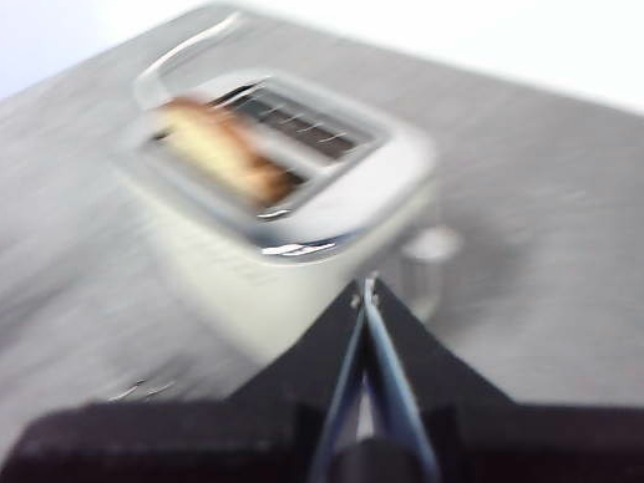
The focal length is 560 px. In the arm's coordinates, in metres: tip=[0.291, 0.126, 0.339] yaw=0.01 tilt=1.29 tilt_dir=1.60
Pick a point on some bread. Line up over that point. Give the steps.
Bread: at (226, 148)
Where the gripper would land: below the picture
Gap right in the picture ≈ -0.103 m
Gap up in the picture ≈ 0.245 m
Picture right, in the arm's axes = (cos(yaw), sin(yaw)) = (cos(0.01), sin(0.01)) = (1.000, 0.010)
Picture up, in the arm's axes = (-sin(yaw), cos(yaw)) = (-0.010, 1.000)
Move = gap right × picture right + gap up × picture up = -0.103 × (1.000, 0.010) + 0.245 × (-0.010, 1.000) = (-0.105, 0.244) m
Target = tip + move = (0.291, 0.126) + (-0.105, 0.244) = (0.186, 0.370) m
Length of the move = √((-0.105)² + 0.244²) = 0.266 m
Lined up before the move (within 0.02 m)? 0.266 ≥ 0.02, so no
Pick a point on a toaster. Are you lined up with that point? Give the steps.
Toaster: at (275, 212)
Where the gripper would land: below the picture
Gap right in the picture ≈ -0.066 m
Gap up in the picture ≈ 0.203 m
Picture right, in the arm's axes = (cos(yaw), sin(yaw)) = (cos(0.01), sin(0.01)) = (1.000, 0.010)
Picture up, in the arm's axes = (-sin(yaw), cos(yaw)) = (-0.010, 1.000)
Move = gap right × picture right + gap up × picture up = -0.066 × (1.000, 0.010) + 0.203 × (-0.010, 1.000) = (-0.068, 0.202) m
Target = tip + move = (0.291, 0.126) + (-0.068, 0.202) = (0.223, 0.328) m
Length of the move = √((-0.068)² + 0.202²) = 0.213 m
Lined up (within 0.02 m)? 0.213 ≥ 0.02, so no
